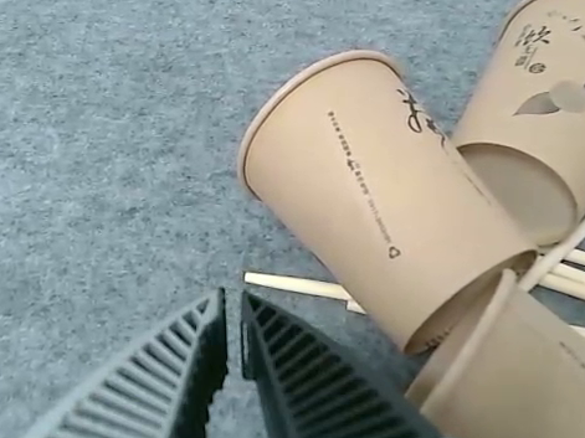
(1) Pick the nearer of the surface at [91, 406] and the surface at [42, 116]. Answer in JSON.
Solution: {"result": "surface at [91, 406]"}
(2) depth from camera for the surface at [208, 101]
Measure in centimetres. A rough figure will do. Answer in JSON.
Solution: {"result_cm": 28}
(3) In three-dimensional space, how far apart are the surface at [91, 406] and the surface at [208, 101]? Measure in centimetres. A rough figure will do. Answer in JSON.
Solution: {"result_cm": 21}
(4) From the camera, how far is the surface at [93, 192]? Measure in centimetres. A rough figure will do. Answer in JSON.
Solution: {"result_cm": 24}
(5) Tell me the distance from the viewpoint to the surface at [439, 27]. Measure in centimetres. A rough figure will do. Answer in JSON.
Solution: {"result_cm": 32}
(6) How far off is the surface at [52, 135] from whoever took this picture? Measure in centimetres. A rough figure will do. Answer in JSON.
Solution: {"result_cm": 26}
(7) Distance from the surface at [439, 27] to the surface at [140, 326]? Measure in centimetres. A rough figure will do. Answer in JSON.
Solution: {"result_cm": 23}
